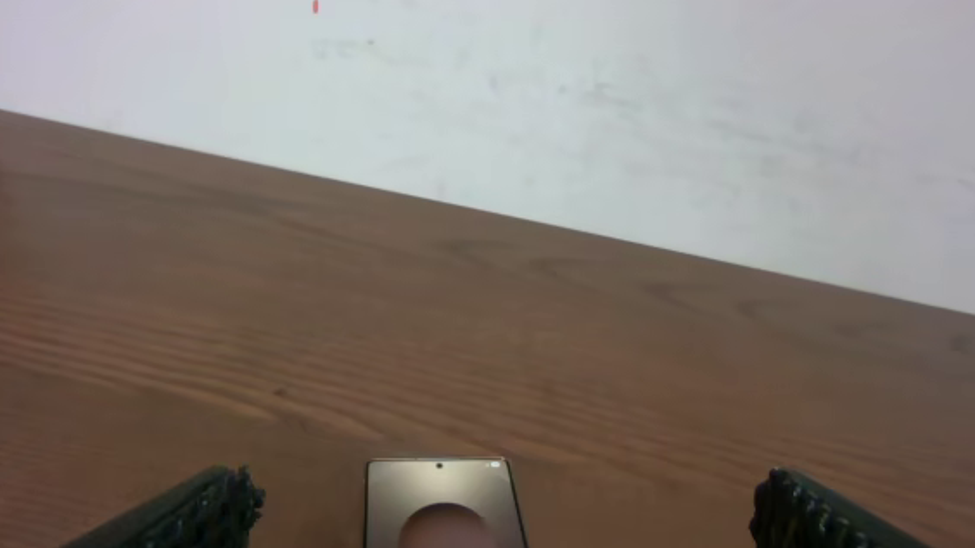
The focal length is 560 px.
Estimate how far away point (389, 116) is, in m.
0.568
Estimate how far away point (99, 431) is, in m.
0.284
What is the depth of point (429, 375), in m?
0.371
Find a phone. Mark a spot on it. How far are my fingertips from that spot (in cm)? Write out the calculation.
Where the fingertips would meet: pixel (499, 501), depth ≈ 9.5 cm
Phone: pixel (445, 547), depth ≈ 26.3 cm
Forward = object depth − fingertip depth = 26.3 − 9.5 = 16.8 cm
Right of the fingertips ≈ -2.7 cm
Down from the fingertips ≈ 8.1 cm
Distance = √(forward² + right² + down²) = √(16.8² + (-2.7)² + 8.1²) = 18.8 cm
